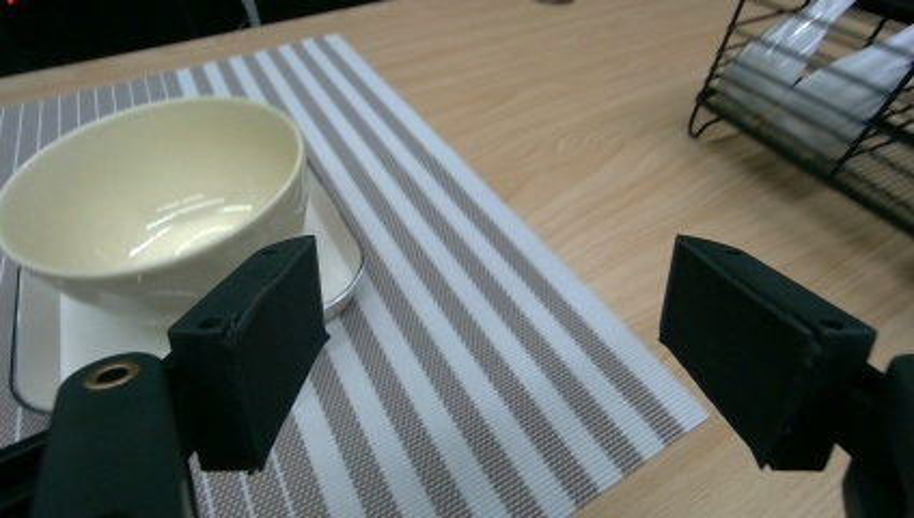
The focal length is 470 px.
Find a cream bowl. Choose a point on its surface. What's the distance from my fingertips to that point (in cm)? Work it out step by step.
Where the fingertips would meet: pixel (498, 267), depth ≈ 11.2 cm
Cream bowl: pixel (143, 203), depth ≈ 24.0 cm
Ahead = object depth − fingertip depth = 24.0 − 11.2 = 12.8 cm
Right of the fingertips ≈ -17.2 cm
Down from the fingertips ≈ -3.1 cm
Straight-line distance = √(ahead² + right² + down²) = √(12.8² + (-17.2)² + (-3.1)²) = 21.7 cm
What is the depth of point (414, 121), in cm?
34.7
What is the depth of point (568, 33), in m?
0.455
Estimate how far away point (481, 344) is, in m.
0.218
